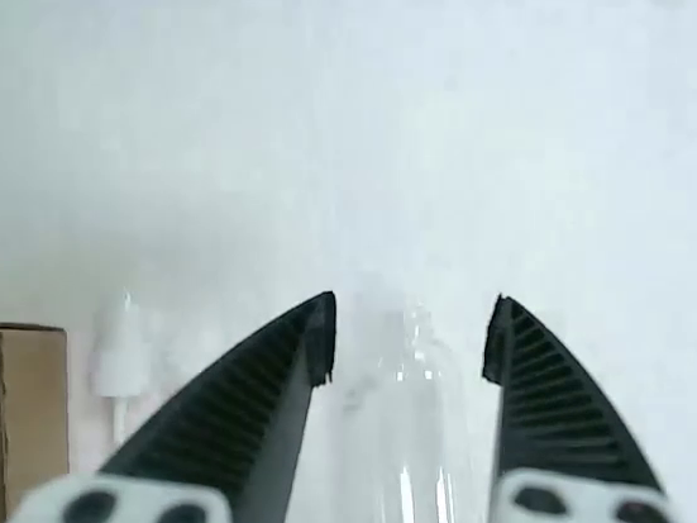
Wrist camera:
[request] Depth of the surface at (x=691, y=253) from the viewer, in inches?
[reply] 10.8
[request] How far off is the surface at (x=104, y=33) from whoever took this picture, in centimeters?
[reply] 29.3
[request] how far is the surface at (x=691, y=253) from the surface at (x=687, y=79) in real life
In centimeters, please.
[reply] 9.9
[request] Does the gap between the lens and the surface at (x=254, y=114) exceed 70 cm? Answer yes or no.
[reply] No
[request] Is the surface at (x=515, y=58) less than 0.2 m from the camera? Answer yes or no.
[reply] No
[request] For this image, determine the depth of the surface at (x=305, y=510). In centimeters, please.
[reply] 24.0
